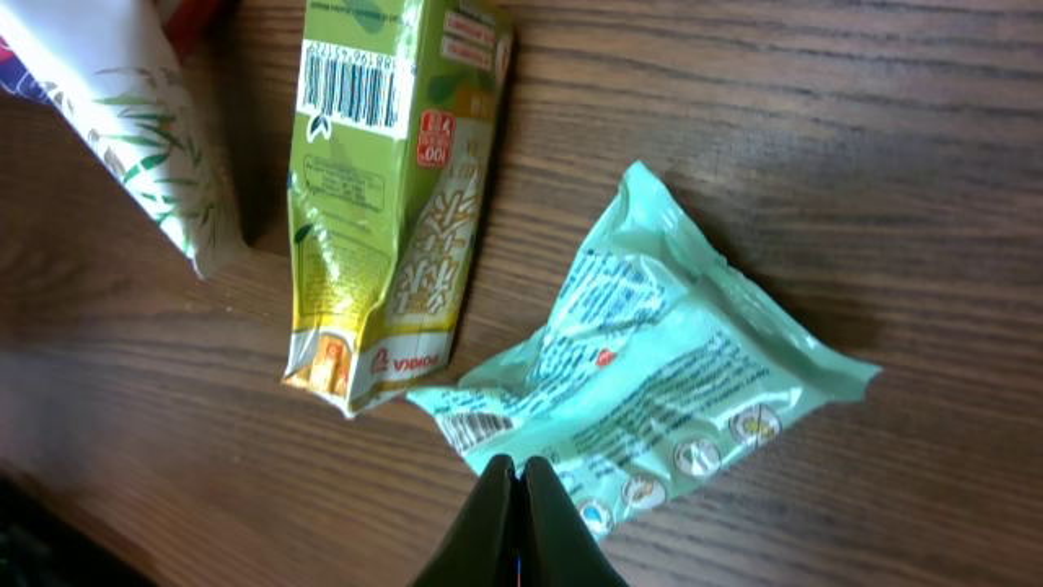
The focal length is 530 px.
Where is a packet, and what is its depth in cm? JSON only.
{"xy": [403, 57], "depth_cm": 13.2}
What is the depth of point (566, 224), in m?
0.18
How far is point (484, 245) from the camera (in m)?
0.19
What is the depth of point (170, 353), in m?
0.29
